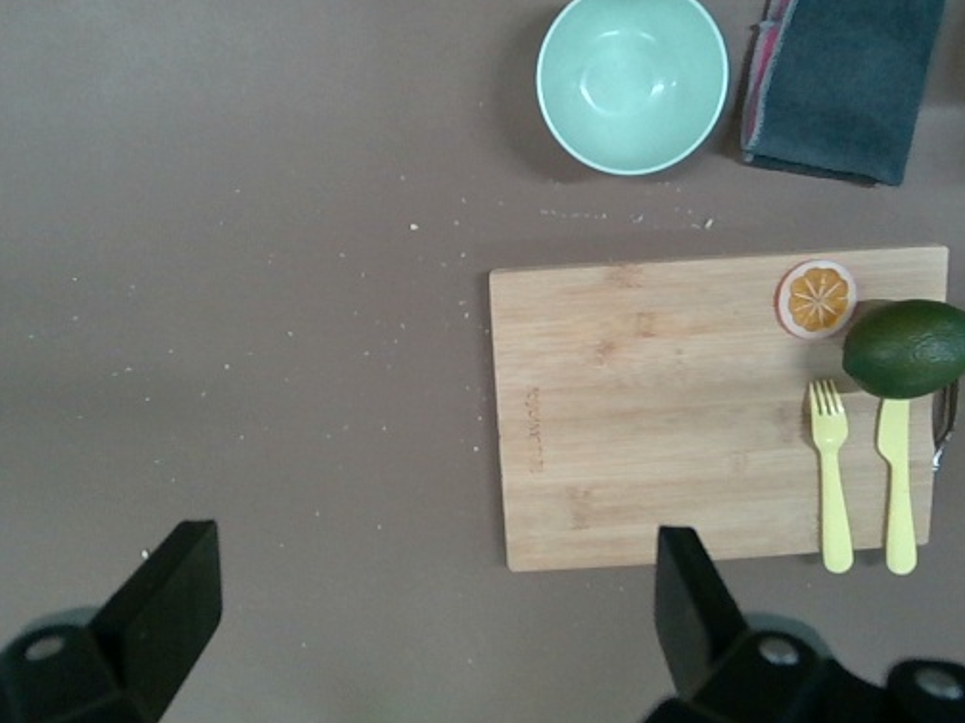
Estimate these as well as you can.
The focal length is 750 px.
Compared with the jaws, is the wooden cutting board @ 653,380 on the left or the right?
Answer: I'd say right.
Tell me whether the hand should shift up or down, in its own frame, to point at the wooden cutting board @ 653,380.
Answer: Go down.
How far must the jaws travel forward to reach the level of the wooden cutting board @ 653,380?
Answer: The wooden cutting board @ 653,380 is 0.37 metres ahead.
